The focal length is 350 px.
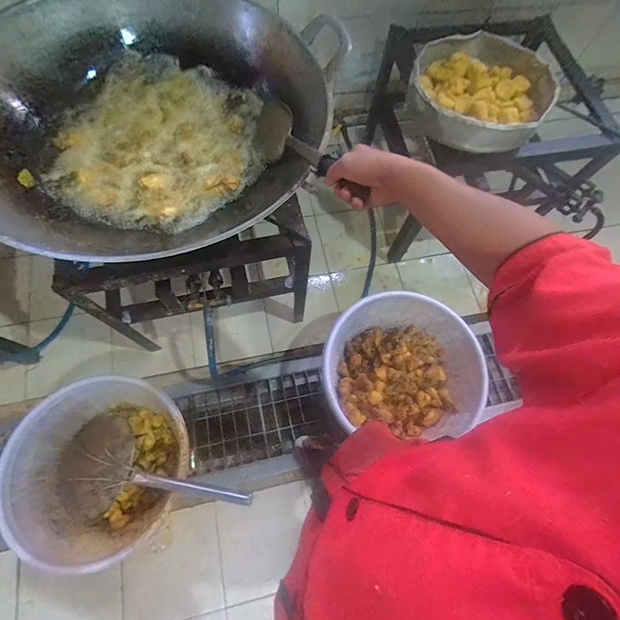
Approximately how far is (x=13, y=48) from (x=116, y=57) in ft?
0.703

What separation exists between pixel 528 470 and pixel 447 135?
1028 millimetres

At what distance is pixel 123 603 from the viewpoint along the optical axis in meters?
1.087

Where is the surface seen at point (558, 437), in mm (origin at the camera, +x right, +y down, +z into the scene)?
(141, 73, 200)

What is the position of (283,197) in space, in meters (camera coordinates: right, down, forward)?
(-0.048, -0.208, 0.651)

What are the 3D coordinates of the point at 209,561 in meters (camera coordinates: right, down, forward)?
(-0.331, 0.827, 1.154)

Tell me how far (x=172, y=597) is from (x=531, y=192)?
1.861 metres

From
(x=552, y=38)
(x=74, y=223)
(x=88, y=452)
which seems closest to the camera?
(x=74, y=223)

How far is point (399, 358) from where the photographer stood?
1152 millimetres

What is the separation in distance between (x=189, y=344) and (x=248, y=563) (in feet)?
2.554

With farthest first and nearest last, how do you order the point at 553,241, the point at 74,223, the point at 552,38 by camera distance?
the point at 552,38
the point at 74,223
the point at 553,241

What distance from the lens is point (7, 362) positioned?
1300 mm

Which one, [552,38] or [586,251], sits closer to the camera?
[586,251]

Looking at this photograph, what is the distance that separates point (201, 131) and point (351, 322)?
2.422ft

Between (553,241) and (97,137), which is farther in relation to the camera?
(97,137)

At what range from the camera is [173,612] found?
1108 mm

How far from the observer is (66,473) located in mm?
1083

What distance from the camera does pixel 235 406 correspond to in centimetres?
136.1

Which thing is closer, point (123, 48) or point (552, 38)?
point (123, 48)

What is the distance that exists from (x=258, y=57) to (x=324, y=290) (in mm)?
850

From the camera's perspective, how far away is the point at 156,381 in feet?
4.458

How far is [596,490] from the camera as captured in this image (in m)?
0.168

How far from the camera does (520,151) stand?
103.4 cm
